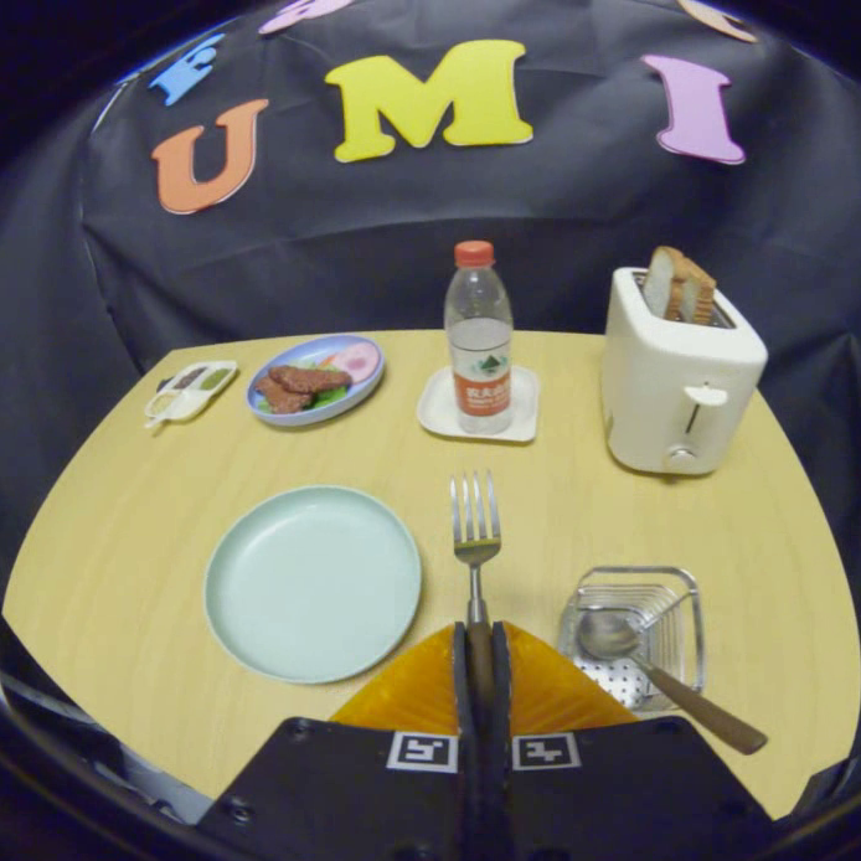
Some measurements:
Input: Am I right that the bottle near (477, 295) is wider than 100mm?
A: No
B: Yes
Output: A
